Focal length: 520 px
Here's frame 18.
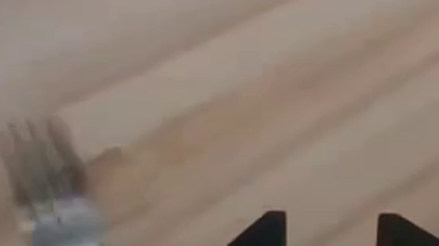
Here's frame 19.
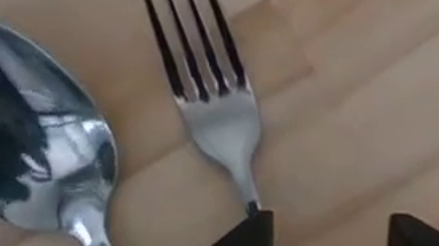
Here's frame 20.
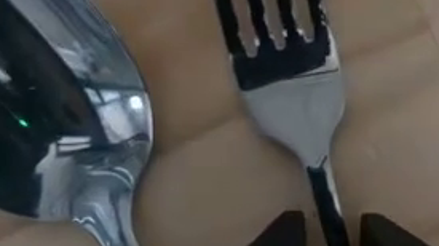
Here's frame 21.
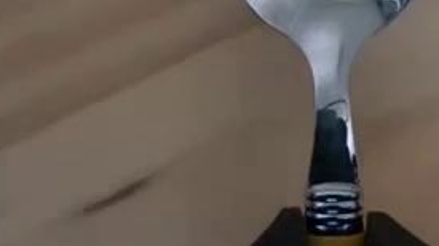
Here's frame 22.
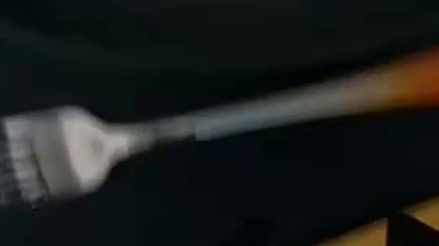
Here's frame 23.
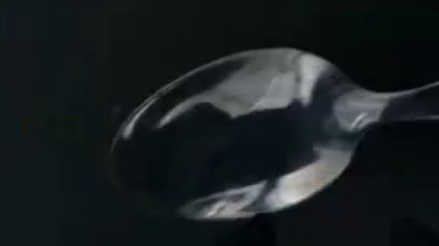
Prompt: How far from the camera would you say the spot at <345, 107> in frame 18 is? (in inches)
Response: 8.0 in

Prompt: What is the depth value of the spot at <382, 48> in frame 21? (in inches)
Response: 4.9 in

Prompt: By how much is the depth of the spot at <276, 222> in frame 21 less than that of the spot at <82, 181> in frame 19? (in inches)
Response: 1.7 in

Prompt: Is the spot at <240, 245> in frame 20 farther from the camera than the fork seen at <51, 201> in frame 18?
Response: Nope

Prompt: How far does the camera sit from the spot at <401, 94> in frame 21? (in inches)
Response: 4.9 in

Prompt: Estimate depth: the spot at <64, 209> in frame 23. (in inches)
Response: 7.0 in

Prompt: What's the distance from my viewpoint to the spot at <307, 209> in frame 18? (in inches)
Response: 7.3 in

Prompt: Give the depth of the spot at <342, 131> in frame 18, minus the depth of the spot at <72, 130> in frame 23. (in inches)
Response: 1.2 in

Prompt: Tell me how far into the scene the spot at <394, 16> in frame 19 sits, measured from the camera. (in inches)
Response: 5.9 in

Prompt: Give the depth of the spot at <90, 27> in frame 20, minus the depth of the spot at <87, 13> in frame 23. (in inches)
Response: -2.7 in

